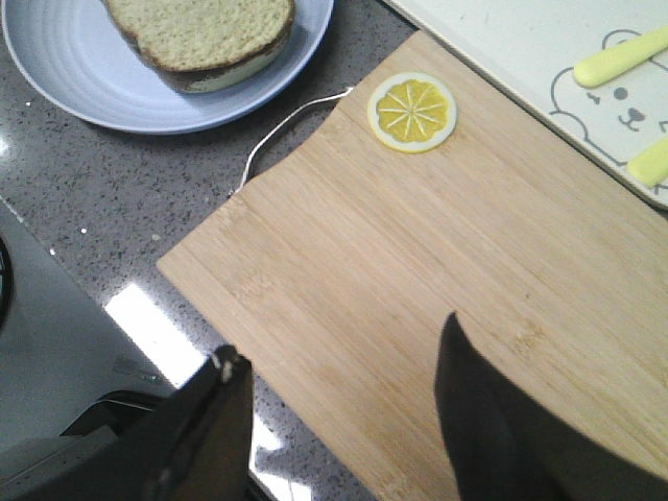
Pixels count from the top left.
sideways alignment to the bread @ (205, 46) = 8.2 centimeters to the left
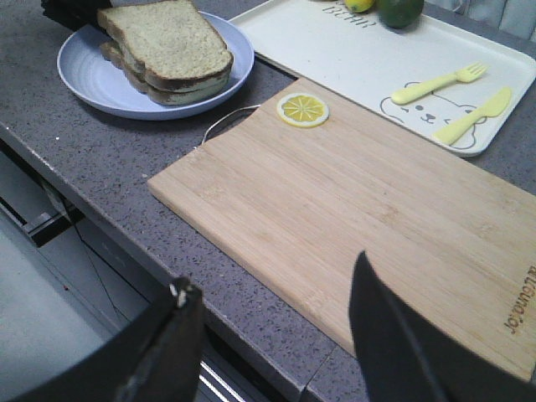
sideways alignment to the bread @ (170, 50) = 11.0 centimeters to the left
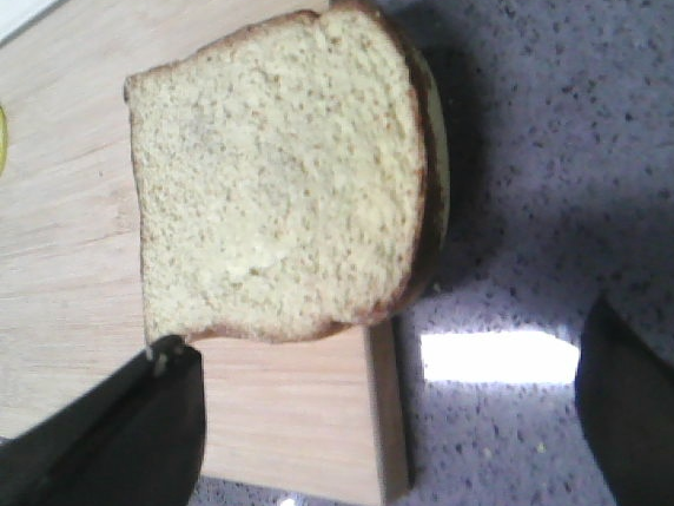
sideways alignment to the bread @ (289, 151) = 3.3 centimeters to the left
